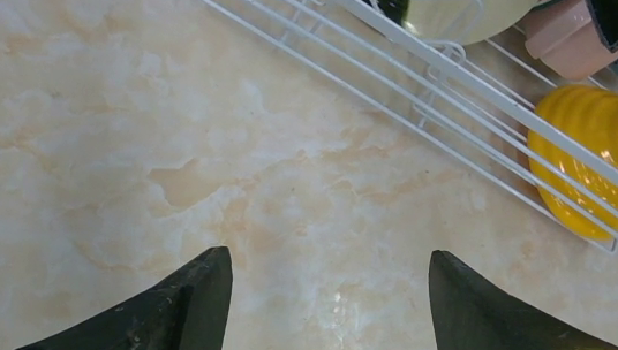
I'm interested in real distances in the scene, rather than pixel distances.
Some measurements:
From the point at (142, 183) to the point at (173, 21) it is 11.1 cm.
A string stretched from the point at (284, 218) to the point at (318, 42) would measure 13.2 cm.
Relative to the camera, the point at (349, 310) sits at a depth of 32.1 cm.
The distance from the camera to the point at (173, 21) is 33.2 cm.
